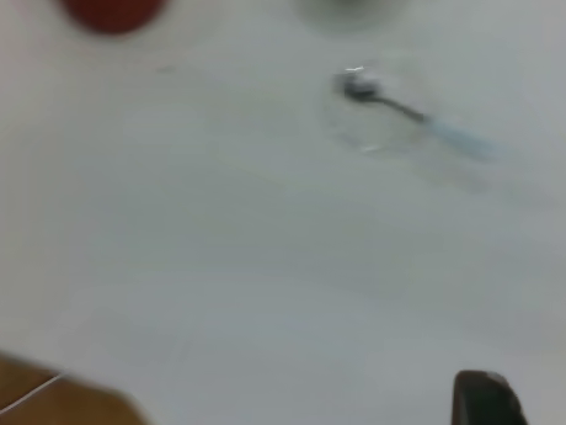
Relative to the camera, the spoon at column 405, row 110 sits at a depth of 56.6 cm.
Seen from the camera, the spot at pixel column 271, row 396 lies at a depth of 46.8 cm.
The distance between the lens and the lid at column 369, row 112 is 56.5 cm.
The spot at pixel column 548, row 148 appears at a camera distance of 54.8 cm.
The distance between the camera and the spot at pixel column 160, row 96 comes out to 57.7 cm.
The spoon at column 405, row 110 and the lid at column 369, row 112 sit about 2.7 cm from each other.
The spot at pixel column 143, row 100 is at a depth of 57.5 cm.
